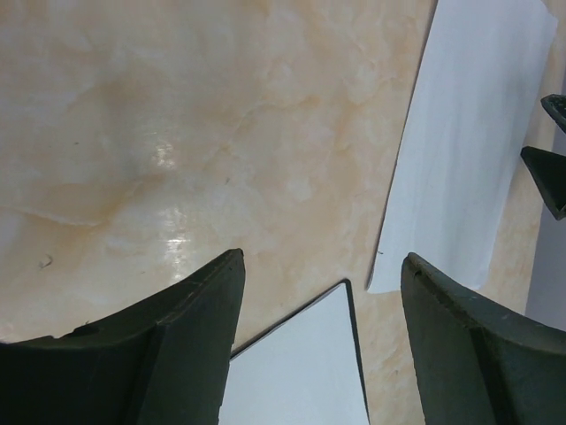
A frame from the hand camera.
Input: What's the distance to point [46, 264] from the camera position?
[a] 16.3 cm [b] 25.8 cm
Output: [a]
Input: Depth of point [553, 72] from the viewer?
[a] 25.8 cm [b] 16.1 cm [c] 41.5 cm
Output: [c]
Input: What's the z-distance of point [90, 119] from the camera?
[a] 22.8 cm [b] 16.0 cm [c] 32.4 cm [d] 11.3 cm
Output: [b]
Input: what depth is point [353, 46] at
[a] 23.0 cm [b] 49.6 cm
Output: [a]
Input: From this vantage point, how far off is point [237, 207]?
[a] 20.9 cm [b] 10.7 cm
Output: [a]
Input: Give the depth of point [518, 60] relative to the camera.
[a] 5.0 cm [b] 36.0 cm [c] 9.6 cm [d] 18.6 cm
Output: [b]
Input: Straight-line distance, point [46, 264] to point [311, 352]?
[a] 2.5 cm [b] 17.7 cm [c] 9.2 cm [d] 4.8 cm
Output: [b]
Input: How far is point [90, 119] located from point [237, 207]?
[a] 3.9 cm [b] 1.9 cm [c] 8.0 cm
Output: [c]
